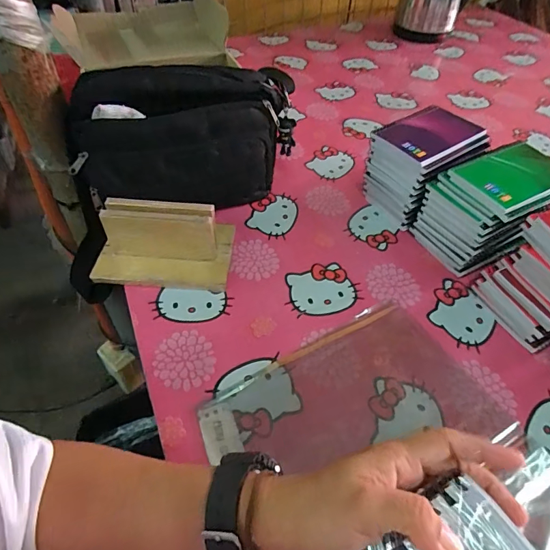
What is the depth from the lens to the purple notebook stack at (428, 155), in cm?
55.8
